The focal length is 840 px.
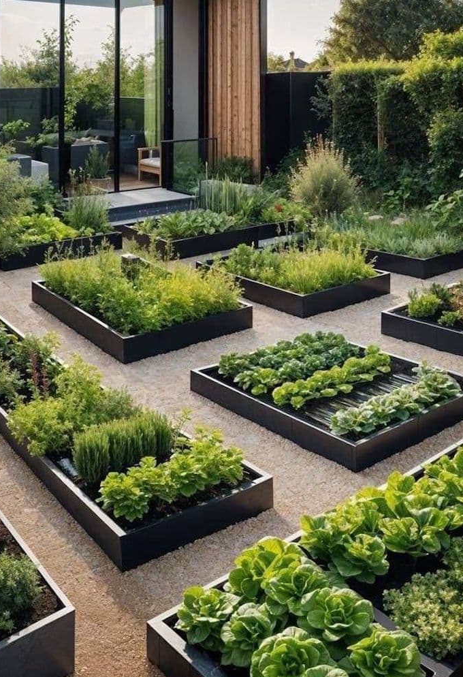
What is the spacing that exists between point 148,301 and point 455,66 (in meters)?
6.86

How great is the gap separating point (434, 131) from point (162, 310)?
6530 mm

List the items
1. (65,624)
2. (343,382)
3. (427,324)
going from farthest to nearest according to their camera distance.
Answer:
(427,324) → (343,382) → (65,624)

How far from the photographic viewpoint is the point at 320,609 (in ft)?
11.2

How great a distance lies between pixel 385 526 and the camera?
403 cm

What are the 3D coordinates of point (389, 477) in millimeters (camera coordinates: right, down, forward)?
(895, 786, 4794)

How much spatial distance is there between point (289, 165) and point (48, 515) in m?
10.8

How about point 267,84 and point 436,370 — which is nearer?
point 436,370

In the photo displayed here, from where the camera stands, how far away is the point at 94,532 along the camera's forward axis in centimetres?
459

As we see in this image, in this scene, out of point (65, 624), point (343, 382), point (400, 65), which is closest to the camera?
point (65, 624)

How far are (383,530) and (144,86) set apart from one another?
11.9m

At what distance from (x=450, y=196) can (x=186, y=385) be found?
20.3 feet

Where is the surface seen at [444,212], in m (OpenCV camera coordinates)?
(2.89, -1.71, 11.38)

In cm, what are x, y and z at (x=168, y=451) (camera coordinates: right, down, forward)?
(-38, 68, 512)

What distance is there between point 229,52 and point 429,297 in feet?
28.3

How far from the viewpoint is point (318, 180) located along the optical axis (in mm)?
12097

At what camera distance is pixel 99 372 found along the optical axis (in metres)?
6.25

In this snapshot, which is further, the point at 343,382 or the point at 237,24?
the point at 237,24

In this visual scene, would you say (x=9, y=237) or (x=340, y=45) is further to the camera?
(x=340, y=45)

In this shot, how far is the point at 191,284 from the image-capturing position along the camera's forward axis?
794 cm

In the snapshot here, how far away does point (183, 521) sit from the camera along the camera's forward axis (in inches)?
179

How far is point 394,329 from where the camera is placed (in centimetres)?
796

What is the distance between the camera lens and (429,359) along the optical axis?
24.2ft
